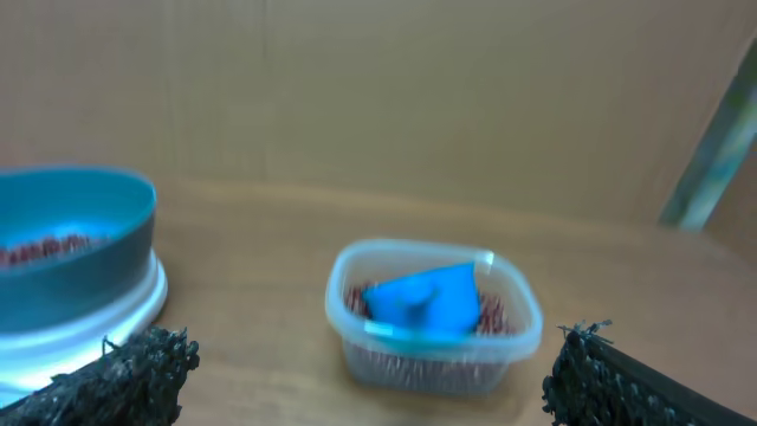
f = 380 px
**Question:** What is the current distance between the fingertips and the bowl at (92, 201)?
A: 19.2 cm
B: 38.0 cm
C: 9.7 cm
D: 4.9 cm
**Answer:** B

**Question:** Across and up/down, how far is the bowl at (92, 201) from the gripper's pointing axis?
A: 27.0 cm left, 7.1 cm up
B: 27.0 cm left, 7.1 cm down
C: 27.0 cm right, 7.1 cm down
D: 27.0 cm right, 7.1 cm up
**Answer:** B

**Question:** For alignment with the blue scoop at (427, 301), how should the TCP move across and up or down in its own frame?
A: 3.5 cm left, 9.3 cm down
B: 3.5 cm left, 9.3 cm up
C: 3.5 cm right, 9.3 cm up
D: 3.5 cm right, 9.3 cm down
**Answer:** D

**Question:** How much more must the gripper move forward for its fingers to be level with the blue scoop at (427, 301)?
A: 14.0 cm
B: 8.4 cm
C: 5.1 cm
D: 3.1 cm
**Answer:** A

